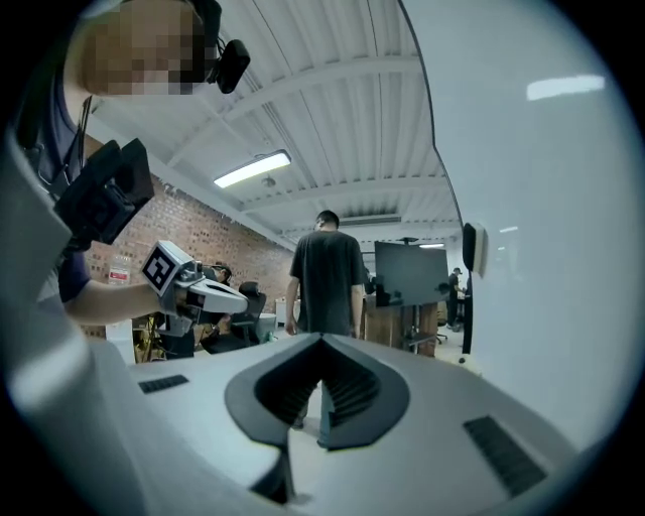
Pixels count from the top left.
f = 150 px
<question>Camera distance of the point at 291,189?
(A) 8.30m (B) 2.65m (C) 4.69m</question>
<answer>(B)</answer>
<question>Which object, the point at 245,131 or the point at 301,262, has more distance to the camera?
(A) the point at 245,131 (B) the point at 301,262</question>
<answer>(A)</answer>
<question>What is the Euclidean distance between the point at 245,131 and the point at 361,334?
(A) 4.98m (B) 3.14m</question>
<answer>(B)</answer>
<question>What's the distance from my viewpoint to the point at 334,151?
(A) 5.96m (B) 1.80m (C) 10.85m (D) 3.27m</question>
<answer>(B)</answer>
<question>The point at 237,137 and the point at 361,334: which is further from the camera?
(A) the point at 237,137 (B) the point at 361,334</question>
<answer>(B)</answer>
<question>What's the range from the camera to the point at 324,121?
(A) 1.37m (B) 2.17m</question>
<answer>(A)</answer>
